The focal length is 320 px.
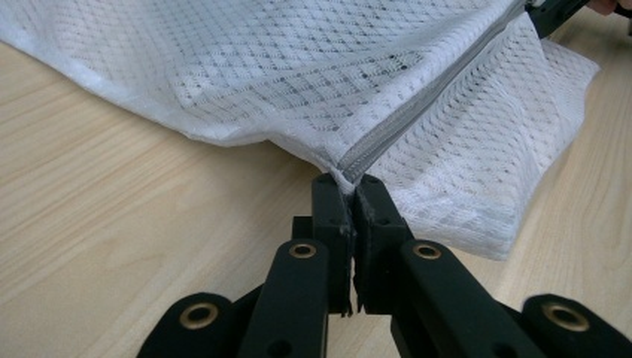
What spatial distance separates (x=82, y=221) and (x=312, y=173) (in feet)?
0.359

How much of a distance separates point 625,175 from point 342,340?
0.206m

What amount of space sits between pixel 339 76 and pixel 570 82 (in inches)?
7.70

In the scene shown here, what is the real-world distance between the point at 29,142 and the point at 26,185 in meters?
0.028

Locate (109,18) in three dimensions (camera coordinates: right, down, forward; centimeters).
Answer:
(-13.5, -10.5, 21.0)

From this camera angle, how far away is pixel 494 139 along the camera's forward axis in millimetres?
174

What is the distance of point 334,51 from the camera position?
167 mm

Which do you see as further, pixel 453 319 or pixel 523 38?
pixel 523 38

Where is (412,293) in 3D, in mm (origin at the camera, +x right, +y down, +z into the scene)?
(20, 23, 66)

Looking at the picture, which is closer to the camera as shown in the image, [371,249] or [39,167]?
[371,249]

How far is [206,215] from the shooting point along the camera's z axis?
15.3cm

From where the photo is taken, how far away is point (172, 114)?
0.174 meters

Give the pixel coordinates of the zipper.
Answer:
[388,134]

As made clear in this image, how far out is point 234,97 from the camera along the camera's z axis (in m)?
0.165

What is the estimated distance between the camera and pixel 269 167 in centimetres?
17.3

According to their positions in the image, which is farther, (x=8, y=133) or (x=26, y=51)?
(x=26, y=51)

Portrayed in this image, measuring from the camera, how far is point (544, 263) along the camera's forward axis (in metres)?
0.159

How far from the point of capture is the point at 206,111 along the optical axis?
0.169m
